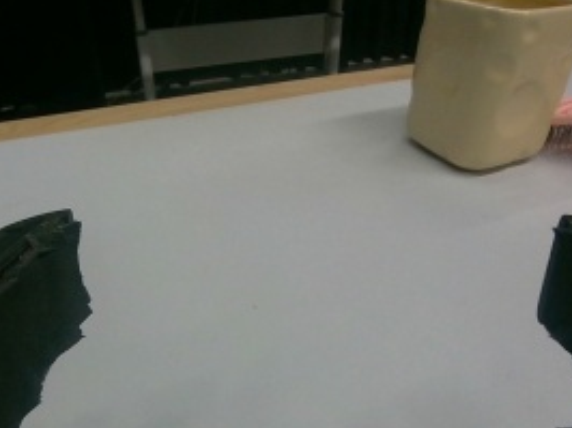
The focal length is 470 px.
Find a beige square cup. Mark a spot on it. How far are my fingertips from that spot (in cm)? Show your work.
Where the fingertips would meet: at (306, 244), depth: about 11.4 cm
Beige square cup: at (502, 35), depth: about 27.8 cm
Ahead = object depth - fingertip depth = 27.8 - 11.4 = 16.4 cm
Right of the fingertips: about 13.1 cm
Down from the fingertips: about -11.4 cm
Total distance = sqrt(ahead^2 + right^2 + down^2) = sqrt(16.4^2 + 13.1^2 + (-11.4)^2) = 23.9 cm
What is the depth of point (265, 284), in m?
0.24
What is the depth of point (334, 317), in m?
0.22
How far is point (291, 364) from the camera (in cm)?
20.0
